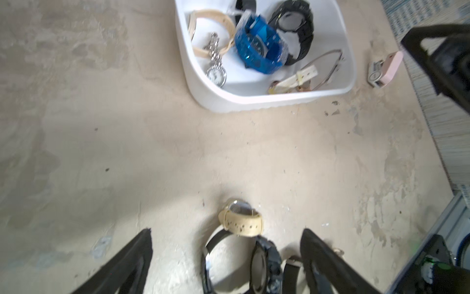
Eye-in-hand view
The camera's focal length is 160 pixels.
- Question for the scene: gripper goes 20 cm ahead in its facing direction — is the storage box @ 254,102 still beyond it? Reply YES or NO.
- NO
- If the end effector travels 7 cm straight along where it's pointed, does it stop short of the black watch @ 264,264? Reply YES or NO.
- NO
- What's the planar correction from the current tool axis to the storage box @ 254,102, in centimetres?
- Right: 2.6 cm / up: 5.1 cm
- Is the separation between the cream-strap watch @ 241,219 and the tool tip below 3.5 cm? Reply YES or NO.
- NO
- Sideways, where's the black watch @ 264,264 compared to the fingertips, in centimetres?
- Right: 3.6 cm
